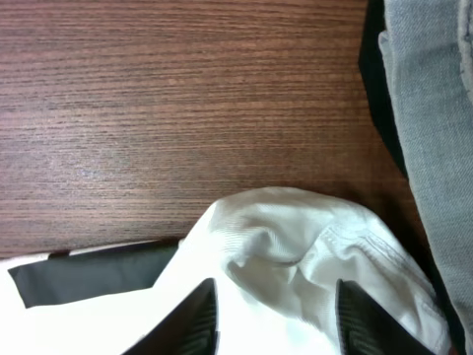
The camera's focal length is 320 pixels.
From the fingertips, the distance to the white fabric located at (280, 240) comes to 1.3 inches.
